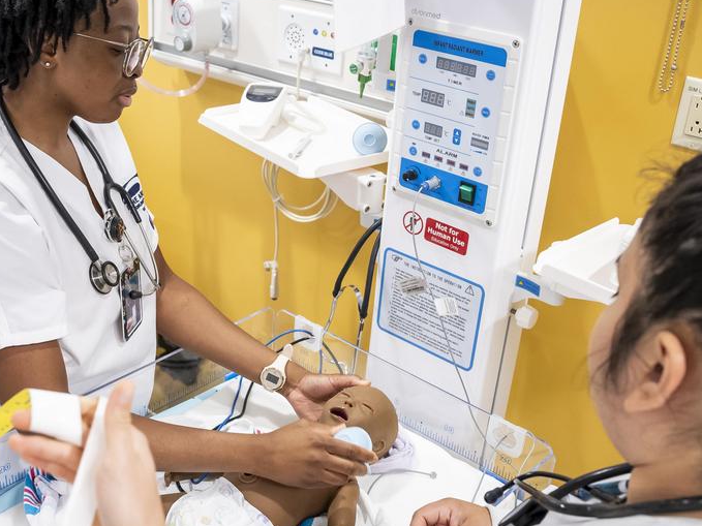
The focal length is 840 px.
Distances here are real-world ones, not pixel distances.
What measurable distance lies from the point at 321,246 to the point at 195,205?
492 mm

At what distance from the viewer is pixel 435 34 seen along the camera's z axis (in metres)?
1.45

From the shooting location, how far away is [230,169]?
236 centimetres

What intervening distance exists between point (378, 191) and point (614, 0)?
1.85 feet

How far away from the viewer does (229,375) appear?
1.79 meters

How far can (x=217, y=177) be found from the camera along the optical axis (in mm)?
2400

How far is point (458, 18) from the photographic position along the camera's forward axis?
141cm

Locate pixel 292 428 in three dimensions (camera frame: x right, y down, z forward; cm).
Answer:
(-10, 29, 146)

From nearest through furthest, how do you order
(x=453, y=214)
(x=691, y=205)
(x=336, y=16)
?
(x=691, y=205) < (x=336, y=16) < (x=453, y=214)

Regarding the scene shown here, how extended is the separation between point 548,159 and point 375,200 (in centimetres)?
39

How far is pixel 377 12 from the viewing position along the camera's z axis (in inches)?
54.5

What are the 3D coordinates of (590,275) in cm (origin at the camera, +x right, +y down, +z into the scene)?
(38, 2, 141)

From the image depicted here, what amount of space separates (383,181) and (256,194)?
0.65 metres

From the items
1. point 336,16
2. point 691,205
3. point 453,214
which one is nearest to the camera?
point 691,205

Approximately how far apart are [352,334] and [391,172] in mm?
796

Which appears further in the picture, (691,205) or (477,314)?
(477,314)

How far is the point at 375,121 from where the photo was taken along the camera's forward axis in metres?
1.93

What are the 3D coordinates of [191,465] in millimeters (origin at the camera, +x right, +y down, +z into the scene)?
(-268, 342, 1397)

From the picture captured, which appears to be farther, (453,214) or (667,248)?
(453,214)

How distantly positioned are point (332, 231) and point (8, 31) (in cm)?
106

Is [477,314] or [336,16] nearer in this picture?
[336,16]

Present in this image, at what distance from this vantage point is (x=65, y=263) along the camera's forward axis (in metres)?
1.39

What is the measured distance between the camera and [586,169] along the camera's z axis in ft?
5.69
